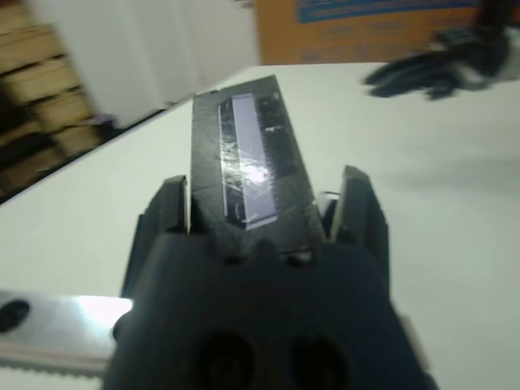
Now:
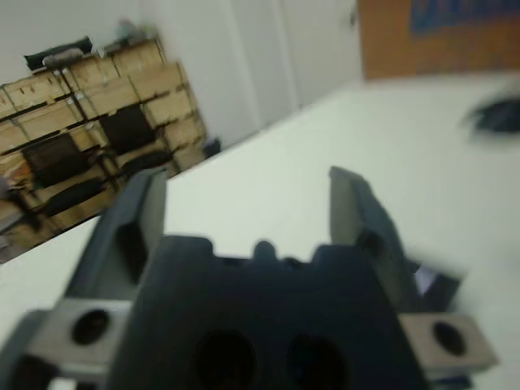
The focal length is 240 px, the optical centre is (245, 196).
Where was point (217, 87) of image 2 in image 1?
[104, 57]
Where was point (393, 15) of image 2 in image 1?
[282, 1]
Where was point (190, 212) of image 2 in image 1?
[117, 196]
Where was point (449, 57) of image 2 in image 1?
[327, 46]
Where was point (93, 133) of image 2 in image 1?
out of view
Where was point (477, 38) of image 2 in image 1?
[348, 31]
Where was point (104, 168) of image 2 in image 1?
out of view
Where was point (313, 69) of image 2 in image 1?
[211, 47]
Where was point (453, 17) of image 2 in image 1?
[330, 10]
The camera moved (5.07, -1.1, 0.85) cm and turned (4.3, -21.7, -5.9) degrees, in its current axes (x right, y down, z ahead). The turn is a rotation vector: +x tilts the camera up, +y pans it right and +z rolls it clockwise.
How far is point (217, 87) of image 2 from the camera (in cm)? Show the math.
In image 1: (104, 57)
Lens distortion: small
With the camera's turn undone = (104, 57) rotated by (-4.3, 21.7, 5.9) degrees = (222, 87)
Parallax in x = 222 - 217 = 5 px, too small to triangulate
Depth by eye: about 250.1 cm
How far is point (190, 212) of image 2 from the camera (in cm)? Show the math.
In image 1: (117, 196)
Lens distortion: small
With the camera's turn undone = (117, 196) rotated by (-4.3, 21.7, 5.9) degrees = (218, 206)
Parallax in x = 218 - 190 = 28 px
Pixels from centre = 218 - 245 = -27 px
Depth = (focal length * move right - pixels from centre * move ahead) / parallax = (240 * 5.07 - (-27) * 0.85) / 28 = (1216.8 - (-22.95)) / 28 = 1239.75 / 28 = 44.3 cm
